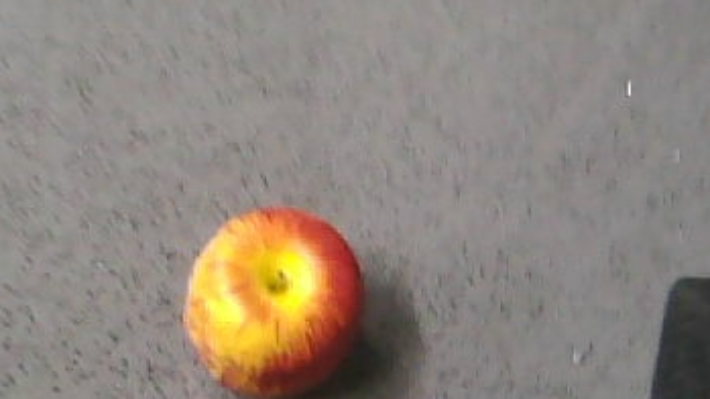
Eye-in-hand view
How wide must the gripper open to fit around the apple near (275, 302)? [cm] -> 6.9 centimetres.
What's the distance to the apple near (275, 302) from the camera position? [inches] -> 15.1 inches.
